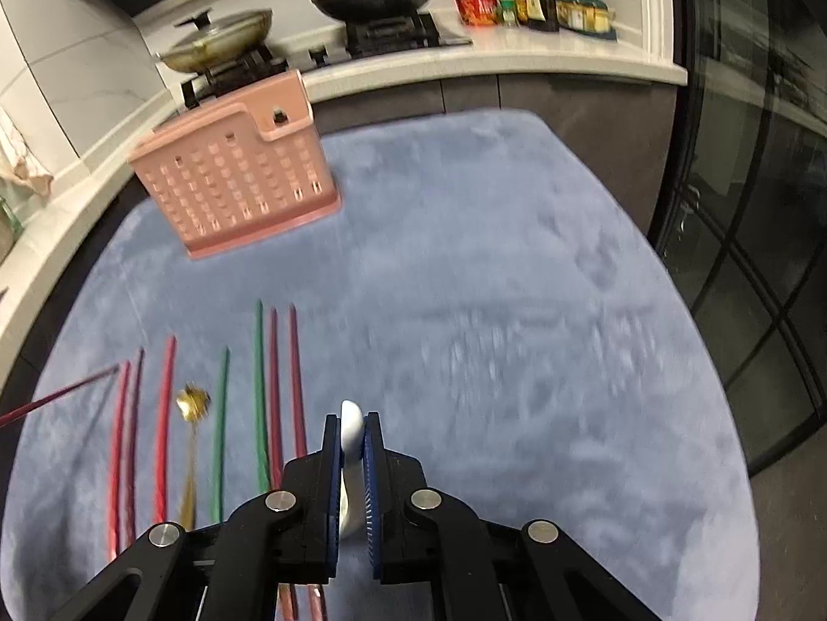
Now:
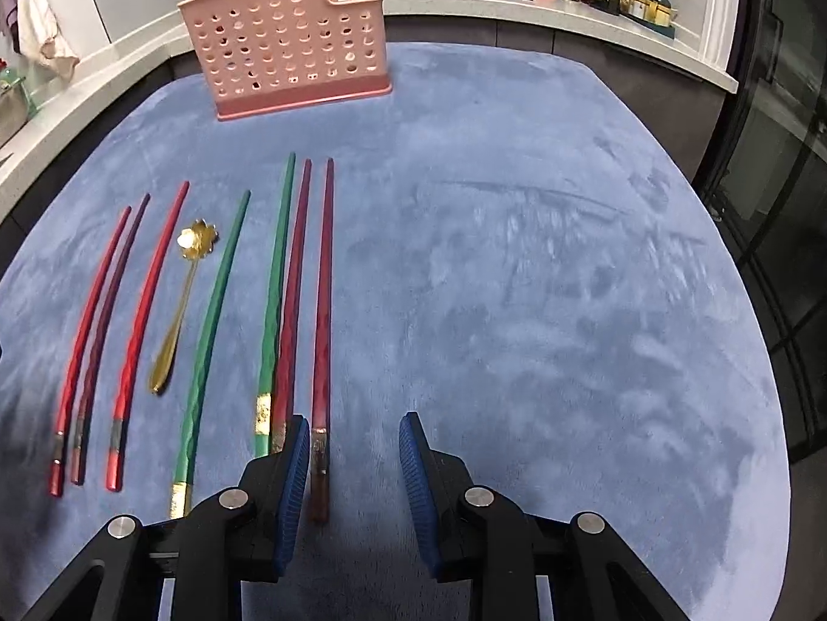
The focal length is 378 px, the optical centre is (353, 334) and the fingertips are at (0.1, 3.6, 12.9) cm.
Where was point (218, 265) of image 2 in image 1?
[214, 426]
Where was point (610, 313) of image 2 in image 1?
[549, 427]
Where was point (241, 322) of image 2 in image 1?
[241, 479]
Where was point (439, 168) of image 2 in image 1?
[389, 300]
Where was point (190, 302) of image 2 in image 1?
[198, 462]
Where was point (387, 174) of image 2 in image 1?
[342, 318]
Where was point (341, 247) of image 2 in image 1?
[309, 402]
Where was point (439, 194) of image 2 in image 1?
[389, 334]
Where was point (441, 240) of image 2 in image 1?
[392, 384]
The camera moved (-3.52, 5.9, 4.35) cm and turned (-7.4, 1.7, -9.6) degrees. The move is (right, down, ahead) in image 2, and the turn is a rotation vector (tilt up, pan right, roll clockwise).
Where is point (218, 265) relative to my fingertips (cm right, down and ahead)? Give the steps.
In image 1: (214, 426)
Lens distortion: too large to triangulate
Depth by eye ≈ 22.3 cm
Right of the camera ≈ -8.4 cm
Down from the camera ≈ -4.3 cm
Offset = (right, down, depth) - fingertips = (-8.4, -4.3, 22.3) - (0.1, 3.6, 12.9) = (-8.5, -7.9, 9.4) cm
Between the fingers? no
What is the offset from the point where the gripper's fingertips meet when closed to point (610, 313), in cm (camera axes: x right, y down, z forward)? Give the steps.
In image 1: (549, 427)
Lens distortion: too large to triangulate
Depth by eye ≈ 16.9 cm
Right of the camera ≈ 13.9 cm
Down from the camera ≈ -1.1 cm
Offset = (right, down, depth) - fingertips = (13.9, -1.1, 16.9) - (0.1, 3.6, 12.9) = (13.8, -4.7, 4.0) cm
Between the fingers? no
